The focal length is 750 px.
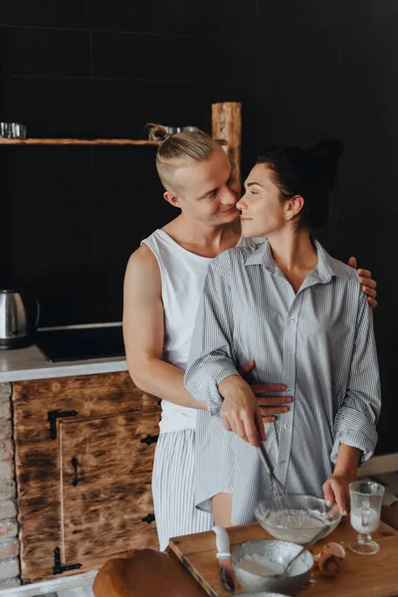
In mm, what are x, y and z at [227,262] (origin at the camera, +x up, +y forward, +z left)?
(86, 1787, -67)

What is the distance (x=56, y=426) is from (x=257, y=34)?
6.70ft

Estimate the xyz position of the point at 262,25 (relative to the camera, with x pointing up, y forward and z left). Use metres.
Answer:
(1.29, 3.56, -0.30)

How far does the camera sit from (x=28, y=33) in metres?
3.15

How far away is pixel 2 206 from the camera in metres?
3.22

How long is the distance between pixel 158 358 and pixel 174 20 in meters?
1.92

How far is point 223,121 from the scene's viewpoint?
334 cm

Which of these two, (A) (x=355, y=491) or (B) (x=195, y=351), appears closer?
(A) (x=355, y=491)

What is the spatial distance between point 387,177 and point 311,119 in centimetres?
54

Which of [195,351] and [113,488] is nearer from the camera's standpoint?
[195,351]

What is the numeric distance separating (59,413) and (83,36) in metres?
1.61

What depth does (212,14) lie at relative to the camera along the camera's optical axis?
136 inches

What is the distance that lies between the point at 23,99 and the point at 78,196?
0.46 meters

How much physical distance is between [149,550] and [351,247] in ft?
9.01

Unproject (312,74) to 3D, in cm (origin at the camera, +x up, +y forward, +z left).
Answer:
(110, 370, -56)

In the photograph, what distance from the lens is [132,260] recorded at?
2.13 m

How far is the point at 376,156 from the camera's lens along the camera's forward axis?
3.90 metres

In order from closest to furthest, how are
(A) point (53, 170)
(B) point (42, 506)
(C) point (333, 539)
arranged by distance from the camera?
(C) point (333, 539) → (B) point (42, 506) → (A) point (53, 170)

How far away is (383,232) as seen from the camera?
398 centimetres

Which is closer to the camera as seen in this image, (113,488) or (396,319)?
(113,488)

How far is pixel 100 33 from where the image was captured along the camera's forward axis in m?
3.26

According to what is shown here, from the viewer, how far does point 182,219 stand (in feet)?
7.27

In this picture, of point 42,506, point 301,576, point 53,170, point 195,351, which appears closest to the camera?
point 301,576
